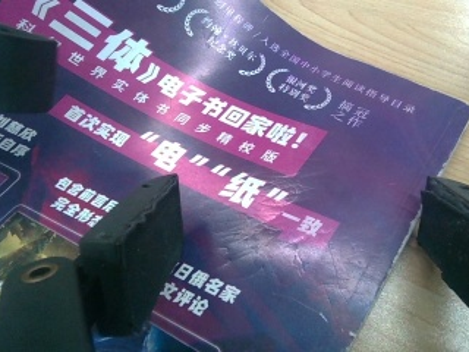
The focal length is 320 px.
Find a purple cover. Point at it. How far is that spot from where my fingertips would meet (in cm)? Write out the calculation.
Where the fingertips would meet: at (298, 194), depth ≈ 11.2 cm
Purple cover: at (302, 140), depth ≈ 11.8 cm
Ahead = object depth − fingertip depth = 11.8 − 11.2 = 0.6 cm
Right of the fingertips ≈ 0.2 cm
Down from the fingertips ≈ -2.0 cm
Straight-line distance = √(ahead² + right² + down²) = √(0.6² + 0.2² + (-2.0)²) = 2.1 cm
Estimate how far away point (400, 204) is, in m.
0.102
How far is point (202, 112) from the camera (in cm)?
12.8
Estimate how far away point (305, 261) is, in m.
0.095
